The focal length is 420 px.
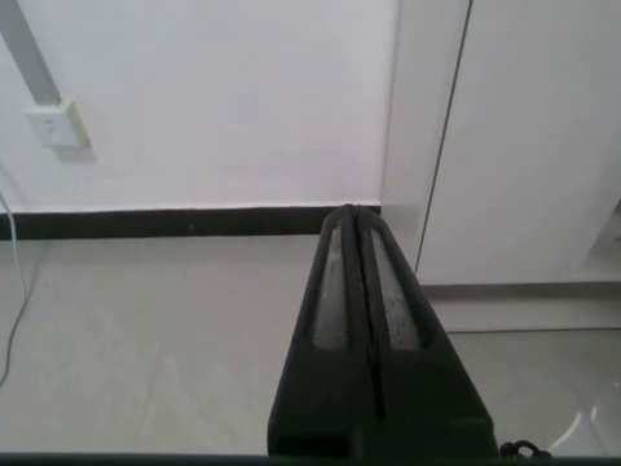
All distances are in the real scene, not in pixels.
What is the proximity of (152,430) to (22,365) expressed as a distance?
229 mm

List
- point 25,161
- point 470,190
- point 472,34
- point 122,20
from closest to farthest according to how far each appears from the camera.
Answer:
point 472,34, point 470,190, point 122,20, point 25,161

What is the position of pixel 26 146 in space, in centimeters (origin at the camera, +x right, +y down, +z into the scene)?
(-43.9, -13.3, 65.6)

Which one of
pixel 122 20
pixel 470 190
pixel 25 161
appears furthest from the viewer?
pixel 25 161

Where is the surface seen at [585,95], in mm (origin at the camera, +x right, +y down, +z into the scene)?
(244, -122, 367)

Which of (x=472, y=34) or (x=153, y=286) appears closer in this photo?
(x=472, y=34)

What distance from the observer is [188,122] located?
0.634 meters

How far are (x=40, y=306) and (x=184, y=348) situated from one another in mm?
257

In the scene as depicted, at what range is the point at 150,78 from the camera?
0.590 meters

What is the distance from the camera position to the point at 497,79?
1.163ft

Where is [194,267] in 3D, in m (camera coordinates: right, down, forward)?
(-0.196, 0.058, 0.719)

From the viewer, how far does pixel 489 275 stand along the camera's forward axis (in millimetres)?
528

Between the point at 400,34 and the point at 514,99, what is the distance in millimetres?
223

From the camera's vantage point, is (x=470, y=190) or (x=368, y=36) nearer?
(x=470, y=190)

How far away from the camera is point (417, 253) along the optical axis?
0.497m

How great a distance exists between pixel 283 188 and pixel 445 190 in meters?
0.338

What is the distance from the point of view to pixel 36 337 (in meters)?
0.636

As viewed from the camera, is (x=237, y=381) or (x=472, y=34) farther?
(x=237, y=381)

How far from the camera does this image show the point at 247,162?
2.234 feet

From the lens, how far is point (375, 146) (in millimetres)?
664

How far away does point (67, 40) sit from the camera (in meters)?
0.557

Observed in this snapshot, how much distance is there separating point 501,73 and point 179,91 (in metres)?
0.434

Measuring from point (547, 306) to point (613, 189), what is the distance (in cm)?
25.9
